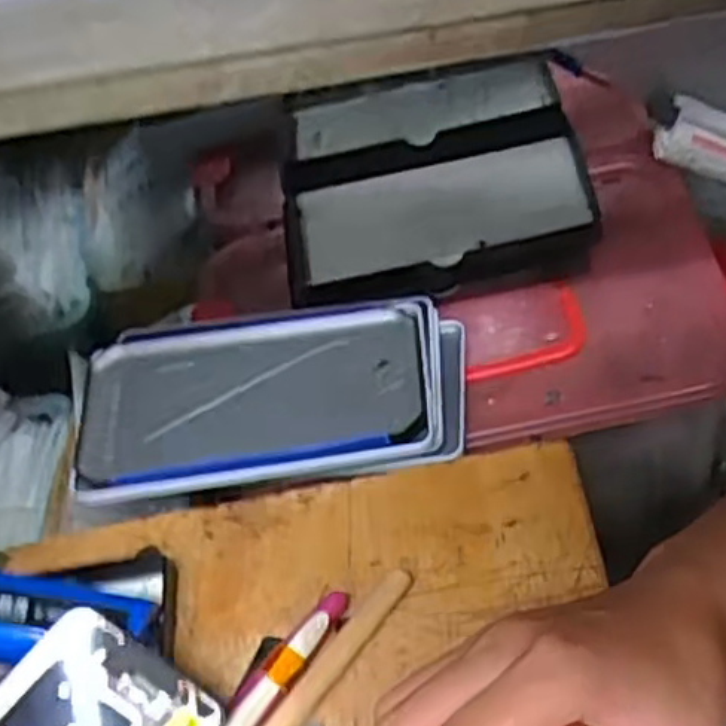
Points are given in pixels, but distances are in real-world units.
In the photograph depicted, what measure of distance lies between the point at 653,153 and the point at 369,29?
337mm

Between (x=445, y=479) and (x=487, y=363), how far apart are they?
0.359 feet

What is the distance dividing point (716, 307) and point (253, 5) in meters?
0.323

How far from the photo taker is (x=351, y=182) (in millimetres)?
613

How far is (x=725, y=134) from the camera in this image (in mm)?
574

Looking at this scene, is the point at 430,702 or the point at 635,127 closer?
the point at 430,702

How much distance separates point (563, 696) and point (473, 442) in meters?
0.237

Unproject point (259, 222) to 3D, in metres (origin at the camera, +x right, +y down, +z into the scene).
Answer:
(-0.059, -0.082, 0.644)

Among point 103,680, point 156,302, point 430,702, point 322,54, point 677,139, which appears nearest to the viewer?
point 430,702

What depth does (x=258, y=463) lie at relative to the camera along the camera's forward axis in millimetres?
478

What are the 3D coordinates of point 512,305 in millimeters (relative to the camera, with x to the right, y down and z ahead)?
(90, -32, 550)

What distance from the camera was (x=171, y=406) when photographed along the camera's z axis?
20.39 inches

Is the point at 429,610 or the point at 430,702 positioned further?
the point at 429,610

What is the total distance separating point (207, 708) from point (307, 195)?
34.7 cm

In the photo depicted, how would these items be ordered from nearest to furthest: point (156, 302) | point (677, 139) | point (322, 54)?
point (322, 54) → point (677, 139) → point (156, 302)

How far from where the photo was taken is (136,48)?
318 mm

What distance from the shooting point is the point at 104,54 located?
319mm

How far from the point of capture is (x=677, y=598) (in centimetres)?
30.5

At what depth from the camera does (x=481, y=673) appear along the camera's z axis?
0.289 meters

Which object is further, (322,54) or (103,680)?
(103,680)

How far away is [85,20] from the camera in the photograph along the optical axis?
1.018ft

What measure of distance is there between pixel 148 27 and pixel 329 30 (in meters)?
0.051

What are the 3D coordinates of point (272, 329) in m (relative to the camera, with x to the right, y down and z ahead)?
(-0.045, -0.014, 0.546)
